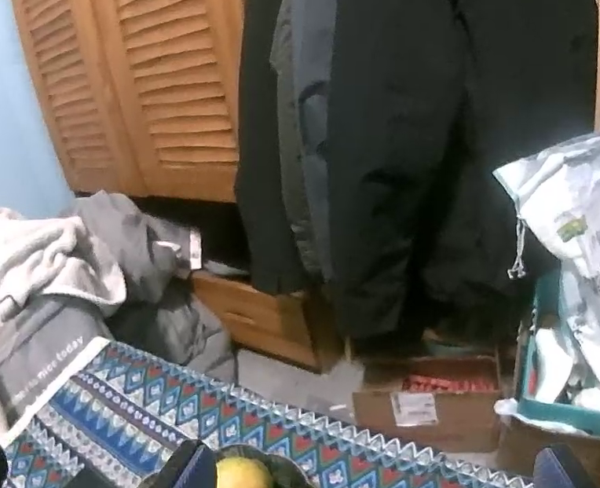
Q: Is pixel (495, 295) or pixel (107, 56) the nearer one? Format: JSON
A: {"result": "pixel (495, 295)"}
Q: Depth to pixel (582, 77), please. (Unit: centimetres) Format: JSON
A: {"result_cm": 61.8}
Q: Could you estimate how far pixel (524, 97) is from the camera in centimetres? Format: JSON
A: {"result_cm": 55.4}
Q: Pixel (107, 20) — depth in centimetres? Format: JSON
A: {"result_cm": 85.4}
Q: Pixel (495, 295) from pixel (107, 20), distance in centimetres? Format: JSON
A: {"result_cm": 88.3}
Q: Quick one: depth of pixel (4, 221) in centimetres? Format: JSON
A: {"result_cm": 76.7}
